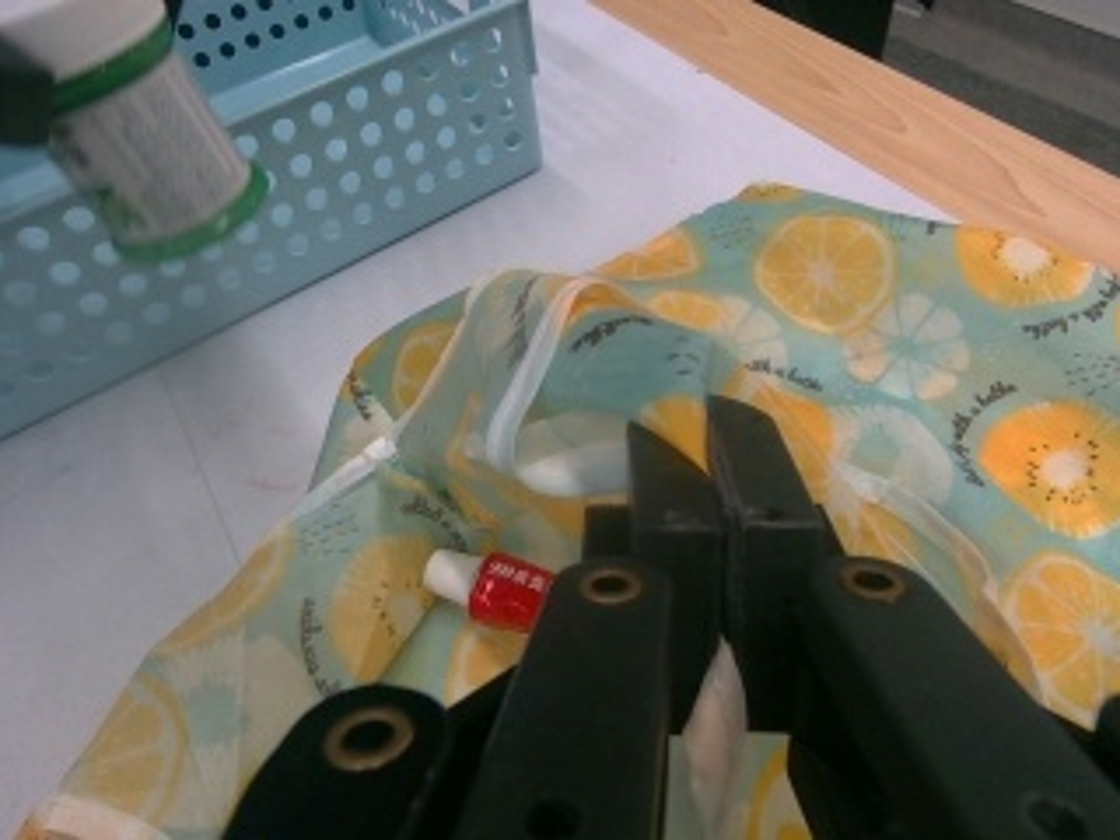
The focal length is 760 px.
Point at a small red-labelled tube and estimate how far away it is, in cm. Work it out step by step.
Pixel: (495, 586)
Endpoints: (475, 616), (496, 553)
Apparent span = sqrt((496 - 475)^2 + (616 - 553)^2) = 66 px
Physical span ≈ 1.8 cm
Depth = focal length * physical span / apparent span = 760 * 1.8 / 66 = 20.7 cm
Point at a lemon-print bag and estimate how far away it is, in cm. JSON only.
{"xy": [1055, 446], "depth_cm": 24.0}
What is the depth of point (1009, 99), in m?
1.436
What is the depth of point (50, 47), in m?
0.136
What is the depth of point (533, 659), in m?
0.064
